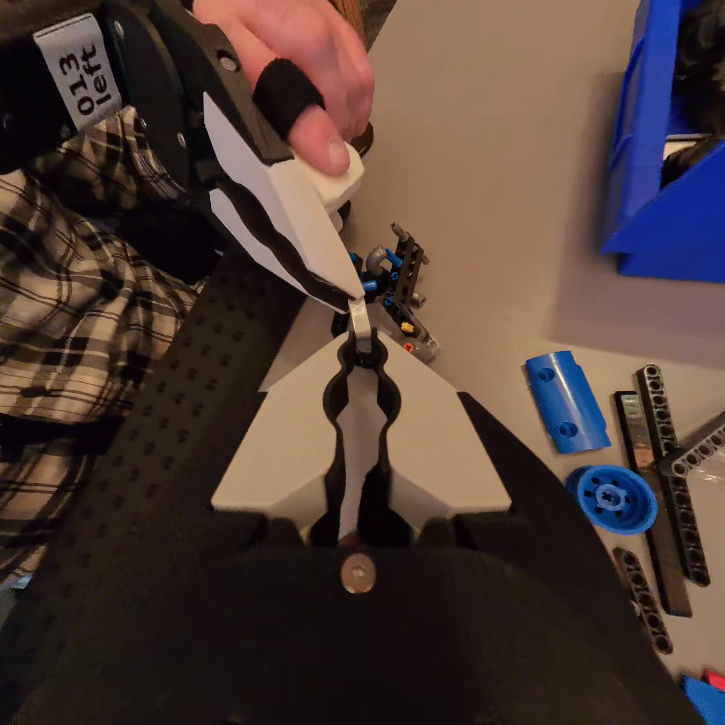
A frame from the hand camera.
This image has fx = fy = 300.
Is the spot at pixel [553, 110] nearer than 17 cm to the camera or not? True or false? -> false
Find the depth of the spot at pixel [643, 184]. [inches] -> 6
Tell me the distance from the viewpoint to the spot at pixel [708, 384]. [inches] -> 6
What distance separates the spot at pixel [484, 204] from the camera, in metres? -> 0.24
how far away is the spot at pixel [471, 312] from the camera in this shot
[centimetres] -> 21
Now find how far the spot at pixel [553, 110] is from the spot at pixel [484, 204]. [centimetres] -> 10
